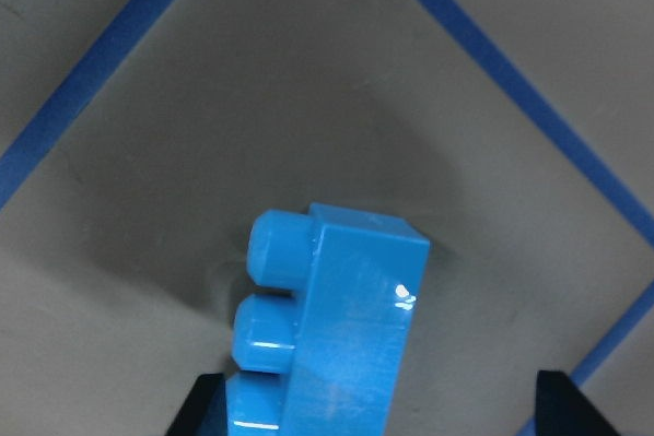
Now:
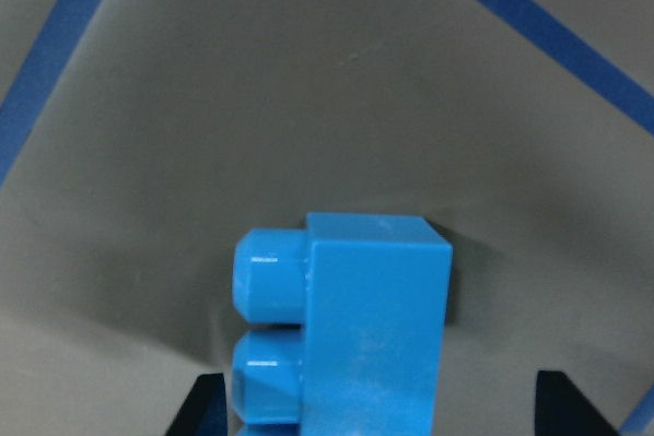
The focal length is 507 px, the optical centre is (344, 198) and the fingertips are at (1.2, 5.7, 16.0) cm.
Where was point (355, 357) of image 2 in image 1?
[342, 322]
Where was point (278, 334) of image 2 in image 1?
[278, 299]
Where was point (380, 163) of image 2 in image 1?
[374, 170]
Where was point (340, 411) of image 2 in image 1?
[324, 366]
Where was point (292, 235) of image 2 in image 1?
[302, 218]
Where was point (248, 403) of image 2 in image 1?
[247, 353]
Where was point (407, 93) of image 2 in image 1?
[404, 118]
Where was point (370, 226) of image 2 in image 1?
[363, 220]
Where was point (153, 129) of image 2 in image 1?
[195, 116]
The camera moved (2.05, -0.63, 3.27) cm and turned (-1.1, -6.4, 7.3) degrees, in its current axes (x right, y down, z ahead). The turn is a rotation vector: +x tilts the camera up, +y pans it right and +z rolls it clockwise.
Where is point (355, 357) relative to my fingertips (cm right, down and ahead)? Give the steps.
Same point in image 1: (342, 322)
Lens distortion: small
Corrected for the turn = (342, 322) rotated by (1.1, 6.4, -7.3) degrees = (414, 308)
Disparity in x = 414 - 355 = 59 px
Pixels from centre = 414 - 344 = 70 px
Depth = (focal length * move right - pixels from centre * move ahead) / disparity = (507 * 2.05 - 70 * 3.27) / 59 = (1039.35 - 228.9) / 59 = 810.45 / 59 = 13.7 cm
Right of the camera = (x - centre x) * depth / focal length = (355 - 344) * 13.7 / 507 = 0.3 cm
Down from the camera = (y - centre y) * depth / focal length = (357 - 198) * 13.7 / 507 = 4.3 cm
From the fingertips = (right, down, depth) - fingertips = (0.3, 4.3, 13.7) - (1.2, 5.7, 16.0) = (-0.9, -1.4, -2.3) cm
Is that point where the fingertips would close? maybe
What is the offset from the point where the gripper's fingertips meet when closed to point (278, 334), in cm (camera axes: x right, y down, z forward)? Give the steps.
Same point in image 1: (278, 299)
Lens distortion: small
Corrected for the turn = (278, 299) rotated by (1.1, 6.4, -7.3) degrees = (348, 292)
Disparity in x = 348 - 278 = 70 px
Pixels from centre = 348 - 344 = 4 px
Depth = (focal length * move right - pixels from centre * move ahead) / disparity = (507 * 2.05 - 4 * 3.27) / 70 = (1039.35 - 13.08) / 70 = 1026.27 / 70 = 14.7 cm
Right of the camera = (x - centre x) * depth / focal length = (278 - 344) * 14.7 / 507 = -1.9 cm
Down from the camera = (y - centre y) * depth / focal length = (334 - 198) * 14.7 / 507 = 3.9 cm
From the fingertips = (right, down, depth) - fingertips = (-1.9, 3.9, 14.7) - (1.2, 5.7, 16.0) = (-3.1, -1.8, -1.3) cm
Is that point where the fingertips would close? no
